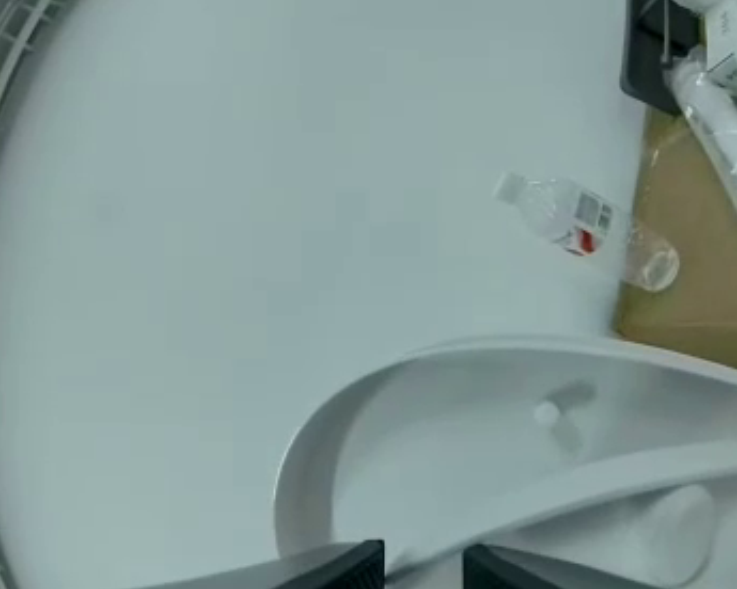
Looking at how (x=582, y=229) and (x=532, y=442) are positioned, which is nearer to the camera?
(x=532, y=442)

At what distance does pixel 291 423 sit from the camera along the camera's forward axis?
44.8 cm

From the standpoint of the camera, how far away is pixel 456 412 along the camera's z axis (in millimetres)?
178

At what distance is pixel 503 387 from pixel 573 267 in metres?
0.31

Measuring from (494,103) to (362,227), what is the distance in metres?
0.26

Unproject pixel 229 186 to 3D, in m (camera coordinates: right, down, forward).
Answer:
(-0.214, -0.171, 0.510)

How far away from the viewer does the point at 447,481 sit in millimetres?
180

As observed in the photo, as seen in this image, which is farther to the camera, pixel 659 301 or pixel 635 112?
pixel 635 112

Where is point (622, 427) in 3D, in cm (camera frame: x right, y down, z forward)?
(14.6, 7.0, 13.8)

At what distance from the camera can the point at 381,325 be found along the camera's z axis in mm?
435

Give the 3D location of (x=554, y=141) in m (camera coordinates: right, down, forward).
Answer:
(0.245, -0.229, 0.407)

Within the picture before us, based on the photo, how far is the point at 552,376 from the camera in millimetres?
151

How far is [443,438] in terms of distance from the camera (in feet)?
0.60

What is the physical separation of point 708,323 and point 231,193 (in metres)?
0.62

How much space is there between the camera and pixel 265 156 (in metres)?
0.50

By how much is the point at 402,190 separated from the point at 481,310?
19.4cm

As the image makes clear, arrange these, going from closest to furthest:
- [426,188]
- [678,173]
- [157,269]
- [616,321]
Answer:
[678,173]
[616,321]
[426,188]
[157,269]

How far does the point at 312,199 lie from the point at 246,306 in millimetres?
178

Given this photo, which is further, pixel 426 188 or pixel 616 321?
pixel 426 188

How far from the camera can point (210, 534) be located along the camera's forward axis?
466 millimetres

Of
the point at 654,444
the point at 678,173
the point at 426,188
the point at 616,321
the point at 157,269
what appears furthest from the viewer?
the point at 157,269

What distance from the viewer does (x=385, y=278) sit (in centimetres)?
44.1

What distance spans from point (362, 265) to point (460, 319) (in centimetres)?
15.0
